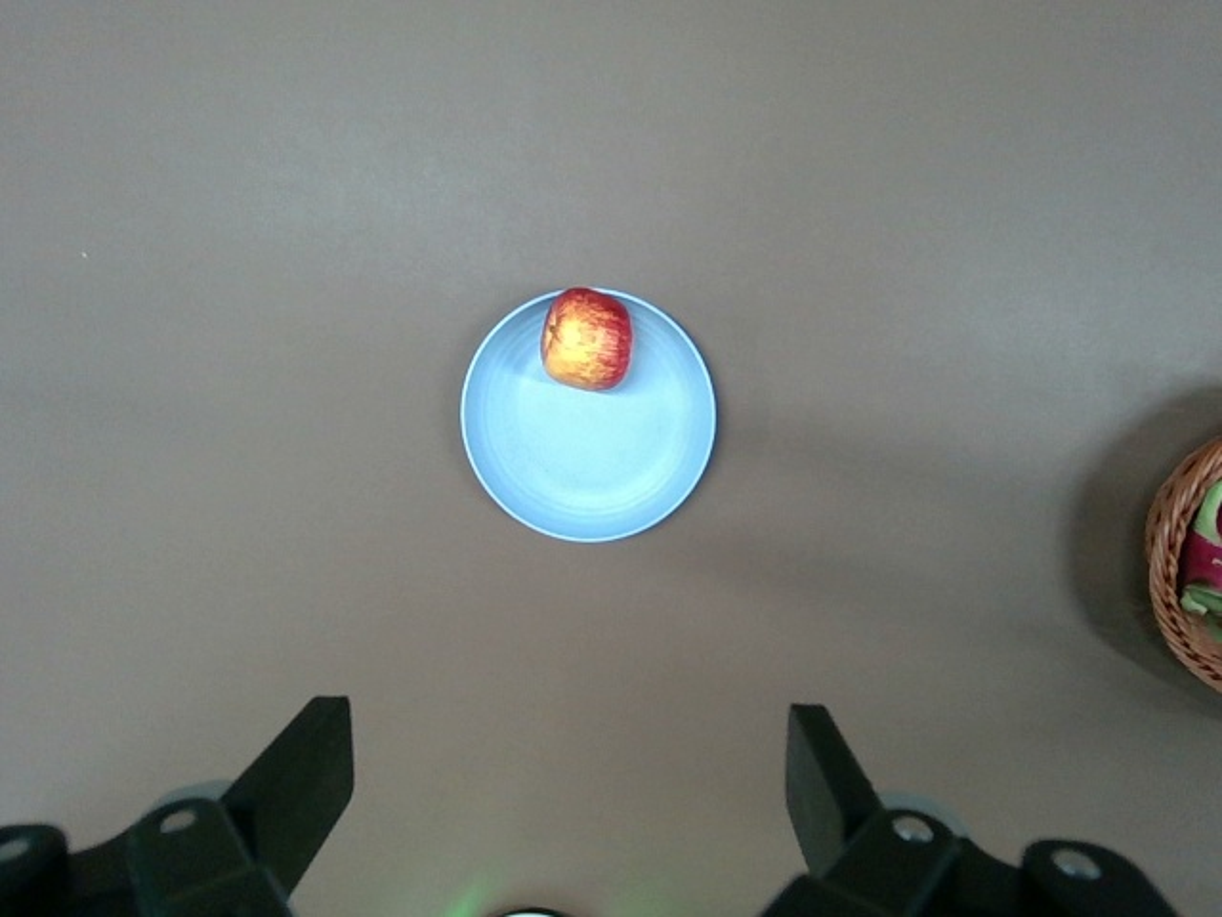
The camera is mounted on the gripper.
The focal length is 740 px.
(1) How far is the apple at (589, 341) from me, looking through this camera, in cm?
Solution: It's 53.2 cm away.
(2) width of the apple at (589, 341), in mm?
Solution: Something like 64 mm.
